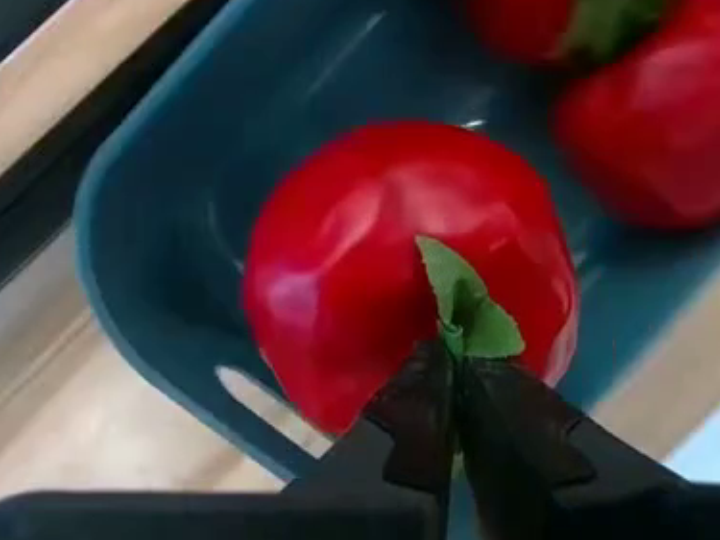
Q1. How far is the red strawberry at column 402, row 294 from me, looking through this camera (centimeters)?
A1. 10.4 cm.

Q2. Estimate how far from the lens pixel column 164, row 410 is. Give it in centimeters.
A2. 21.3 cm.

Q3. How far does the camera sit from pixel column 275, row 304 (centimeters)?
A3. 11.2 cm.

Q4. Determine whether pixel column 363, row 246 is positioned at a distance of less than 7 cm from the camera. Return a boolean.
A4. False

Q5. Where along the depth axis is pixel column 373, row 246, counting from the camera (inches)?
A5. 4.1 in.

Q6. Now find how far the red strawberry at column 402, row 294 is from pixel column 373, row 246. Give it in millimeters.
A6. 9 mm.

